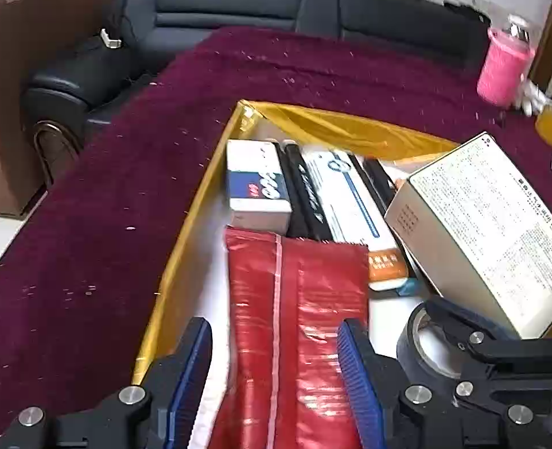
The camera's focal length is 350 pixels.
the depth at the surface at (29,90) in inches? Digits only.
38.3

Need the farther of the surface at (72,107) and the surface at (228,51) from the camera.
surface at (72,107)

Give the depth of the surface at (177,213) relative to the camera. (Unit: inches) Digits only.
9.4

What depth would a depth sensor at the camera report for the surface at (198,50) in inches? Digits only.
20.1

Estimate the camera's range to the surface at (50,136). (Unit: inches) Digits only.
42.8

What distance separates the surface at (55,291) from the camera in inches? Digits only.
6.9

how far apart the surface at (29,90) and the surface at (55,291)
(Unit: inches) Digits only.
47.8

